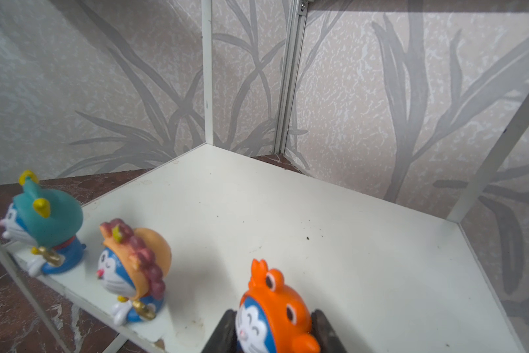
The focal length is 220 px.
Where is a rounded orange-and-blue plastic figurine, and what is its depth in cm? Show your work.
Pixel: (279, 347)
Endpoints: (239, 347), (304, 304)
Span in pixels = sqrt((304 - 239)^2 + (347 - 304)^2) = 78 px
Physical span ≈ 2.6 cm
Depth = focal length * physical span / span in pixels = 220 * 2.6 / 78 = 7.3 cm
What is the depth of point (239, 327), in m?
0.080
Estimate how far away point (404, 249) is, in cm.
17.5
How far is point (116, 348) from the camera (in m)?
0.237
